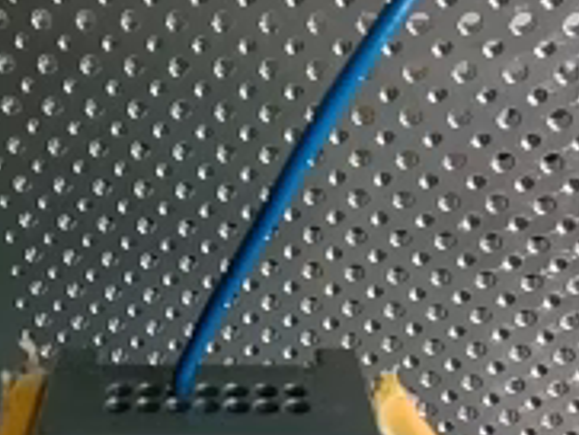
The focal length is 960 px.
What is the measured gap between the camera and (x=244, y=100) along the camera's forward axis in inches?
16.78

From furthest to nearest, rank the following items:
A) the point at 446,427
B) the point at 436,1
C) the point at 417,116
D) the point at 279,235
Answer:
the point at 446,427
the point at 279,235
the point at 417,116
the point at 436,1

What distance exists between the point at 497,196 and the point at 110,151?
17.7 centimetres

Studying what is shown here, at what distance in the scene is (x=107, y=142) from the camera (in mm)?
441

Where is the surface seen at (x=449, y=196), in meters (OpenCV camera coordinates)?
(0.072, -0.009, 0.445)

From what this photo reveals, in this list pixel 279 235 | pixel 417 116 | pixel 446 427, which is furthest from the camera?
pixel 446 427

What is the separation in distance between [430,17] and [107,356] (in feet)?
0.783

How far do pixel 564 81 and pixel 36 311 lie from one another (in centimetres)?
27.6

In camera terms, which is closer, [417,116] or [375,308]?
[417,116]

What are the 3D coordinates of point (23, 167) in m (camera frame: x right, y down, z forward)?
(-0.126, -0.024, 0.451)

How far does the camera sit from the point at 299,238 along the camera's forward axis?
45.8 centimetres

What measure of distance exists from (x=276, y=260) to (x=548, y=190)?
0.126 meters

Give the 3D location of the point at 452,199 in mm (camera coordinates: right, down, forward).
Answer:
(73, -8, 446)

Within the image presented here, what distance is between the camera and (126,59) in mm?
422

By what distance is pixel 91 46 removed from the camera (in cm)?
42.0

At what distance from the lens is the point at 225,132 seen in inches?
17.08

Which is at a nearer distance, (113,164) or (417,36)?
(417,36)

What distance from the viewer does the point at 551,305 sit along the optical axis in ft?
1.524

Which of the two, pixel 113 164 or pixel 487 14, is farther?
pixel 113 164

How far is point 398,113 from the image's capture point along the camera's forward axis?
16.69 inches

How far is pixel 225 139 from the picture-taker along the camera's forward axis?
43.6cm

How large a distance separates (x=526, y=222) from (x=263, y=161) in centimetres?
12.1

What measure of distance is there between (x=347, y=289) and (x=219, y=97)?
0.373ft
